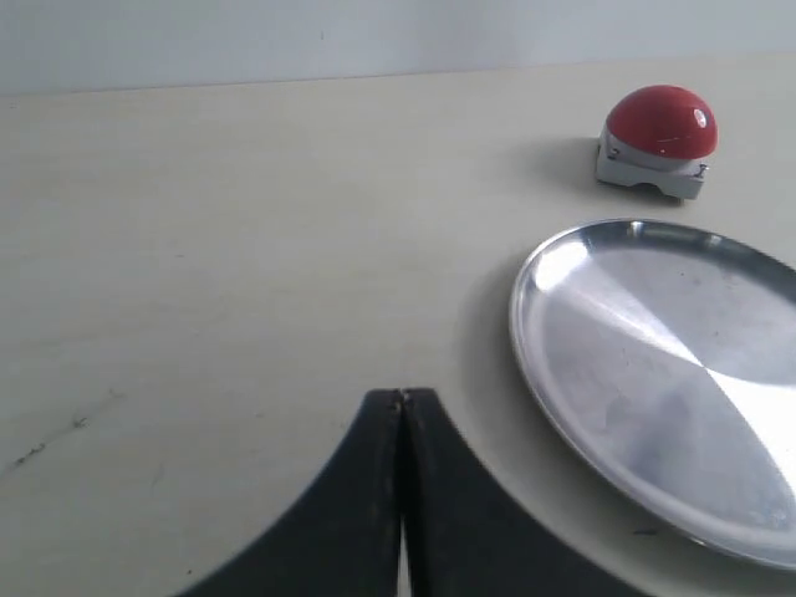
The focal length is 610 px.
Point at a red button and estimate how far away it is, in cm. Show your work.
Pixel: (661, 122)
Endpoints: (648, 185), (670, 85)
Apparent size = √((670 - 648)² + (185 - 85)²) = 102 px
Actual size ≈ 8.7 cm
Depth = focal length · actual size / apparent size = 610 · 8.7 / 102 = 52.0 cm
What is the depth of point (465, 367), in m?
0.371
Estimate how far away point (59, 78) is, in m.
0.530
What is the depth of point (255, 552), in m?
0.066
